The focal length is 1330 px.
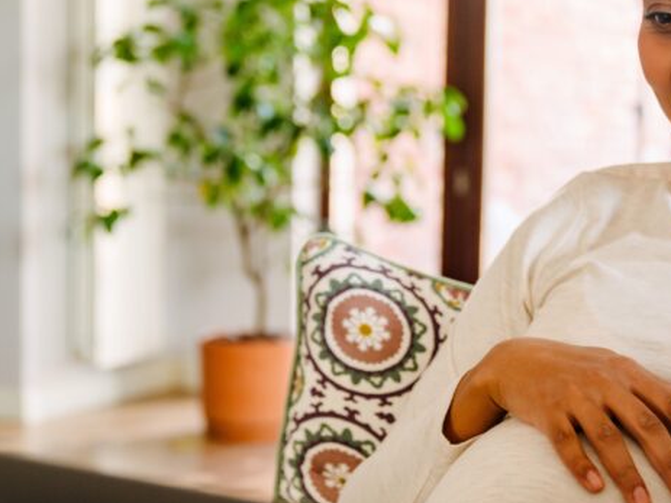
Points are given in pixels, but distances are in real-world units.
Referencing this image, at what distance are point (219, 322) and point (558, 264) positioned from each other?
368cm

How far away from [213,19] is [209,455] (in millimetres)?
1599

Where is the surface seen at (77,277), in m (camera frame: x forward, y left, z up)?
(4.48, 0.85, -0.09)

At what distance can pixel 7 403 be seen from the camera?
170 inches

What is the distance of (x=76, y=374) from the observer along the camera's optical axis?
4.55 metres

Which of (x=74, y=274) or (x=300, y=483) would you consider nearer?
(x=300, y=483)

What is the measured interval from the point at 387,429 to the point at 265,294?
310 cm

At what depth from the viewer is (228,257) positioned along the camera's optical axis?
4735 mm

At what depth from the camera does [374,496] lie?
1116mm

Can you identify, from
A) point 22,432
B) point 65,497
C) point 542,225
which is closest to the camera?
point 65,497

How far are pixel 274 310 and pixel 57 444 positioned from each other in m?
0.98

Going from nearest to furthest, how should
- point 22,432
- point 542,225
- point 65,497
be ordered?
1. point 65,497
2. point 542,225
3. point 22,432

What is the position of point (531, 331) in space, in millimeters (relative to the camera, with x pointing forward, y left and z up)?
(1126, -167, -68)

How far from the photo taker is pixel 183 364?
4.92 metres

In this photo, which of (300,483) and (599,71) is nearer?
(300,483)

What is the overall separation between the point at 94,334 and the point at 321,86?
44.7 inches

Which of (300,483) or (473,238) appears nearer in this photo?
(300,483)

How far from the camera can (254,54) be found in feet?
13.3

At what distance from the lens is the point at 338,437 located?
1.35 m

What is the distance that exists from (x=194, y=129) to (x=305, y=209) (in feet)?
1.72

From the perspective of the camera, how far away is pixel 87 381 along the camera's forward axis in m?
4.57

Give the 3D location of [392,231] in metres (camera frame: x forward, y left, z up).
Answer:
(4.68, -0.20, 0.07)

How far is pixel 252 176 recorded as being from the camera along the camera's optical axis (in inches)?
158
